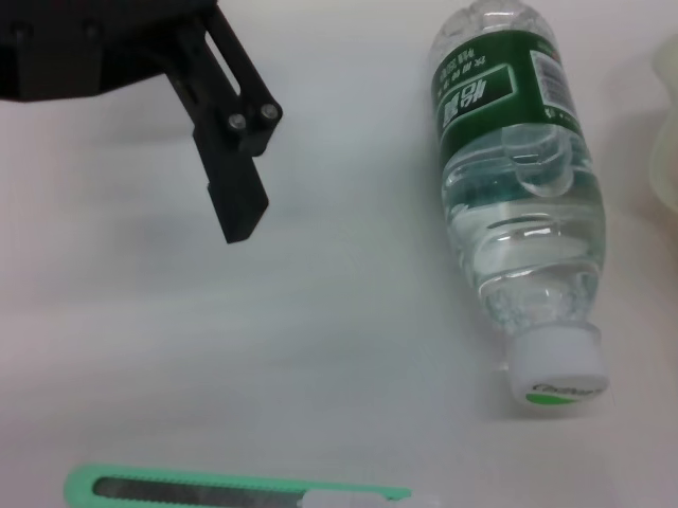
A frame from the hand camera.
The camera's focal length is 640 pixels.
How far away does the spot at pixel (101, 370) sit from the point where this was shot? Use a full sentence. Judging by eye, the spot at pixel (101, 370) is 9.7 inches from the camera.
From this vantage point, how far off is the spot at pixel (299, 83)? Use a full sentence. The spot at pixel (299, 83) appears at a camera distance of 13.3 inches.
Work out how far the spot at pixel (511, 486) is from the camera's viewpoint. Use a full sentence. Along the camera's viewing axis, the spot at pixel (511, 486) is 9.0 inches out.
